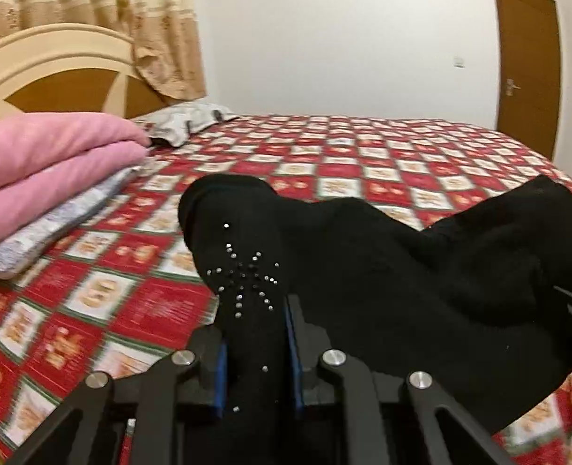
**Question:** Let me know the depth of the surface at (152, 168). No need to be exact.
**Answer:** 0.68m

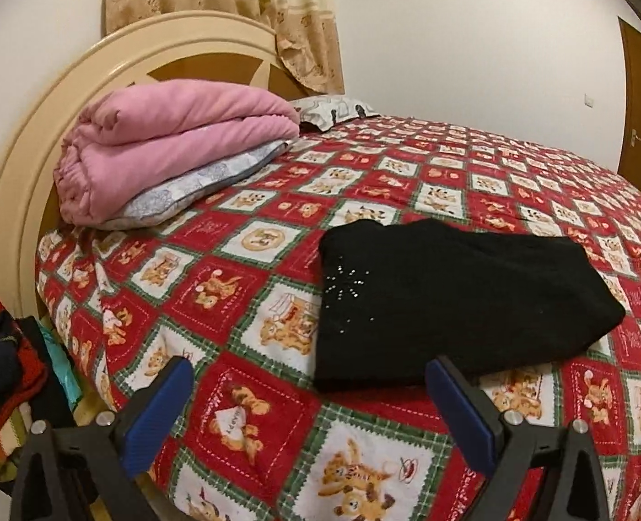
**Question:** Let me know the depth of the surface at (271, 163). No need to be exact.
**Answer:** 0.63m

